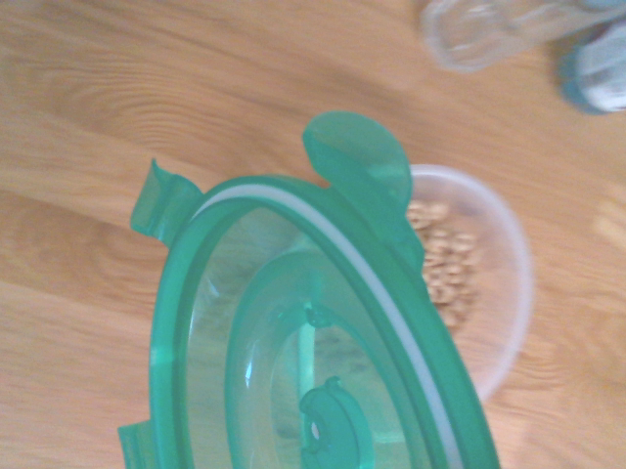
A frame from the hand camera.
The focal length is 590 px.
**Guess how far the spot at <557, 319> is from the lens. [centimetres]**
50.8 cm

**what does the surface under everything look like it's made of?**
It looks like wood, or a wood-effect finish, with visible grain.

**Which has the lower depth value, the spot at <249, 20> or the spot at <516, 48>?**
the spot at <249, 20>

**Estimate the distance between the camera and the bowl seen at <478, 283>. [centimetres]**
45.7 cm

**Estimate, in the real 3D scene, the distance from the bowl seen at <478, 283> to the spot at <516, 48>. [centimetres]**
19.8 cm

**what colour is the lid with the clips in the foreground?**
translucent green

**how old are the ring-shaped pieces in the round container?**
Can't tell their age from a photo.

